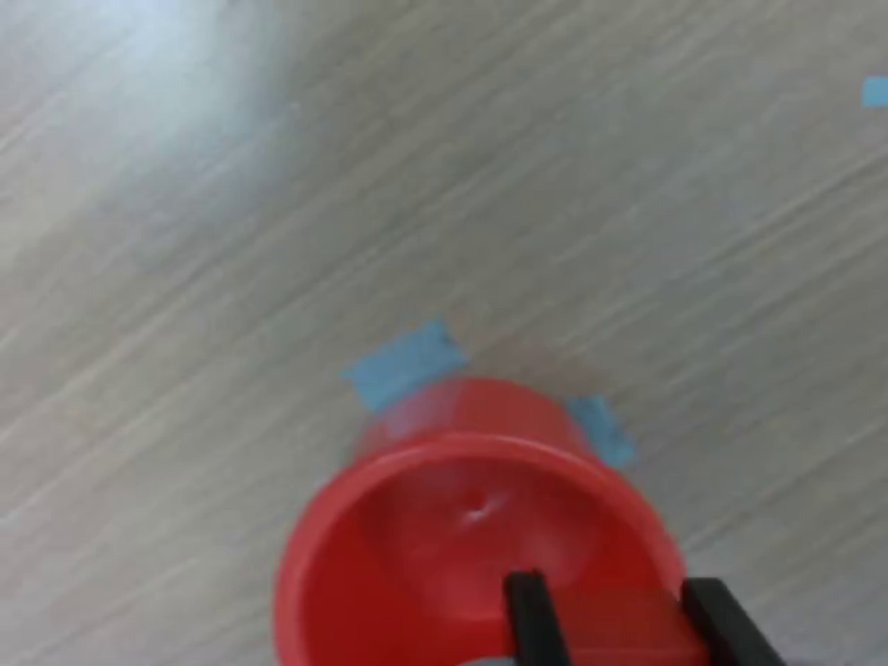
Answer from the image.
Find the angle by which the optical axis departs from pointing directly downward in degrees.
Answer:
14°
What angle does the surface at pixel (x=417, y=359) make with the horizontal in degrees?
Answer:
0°
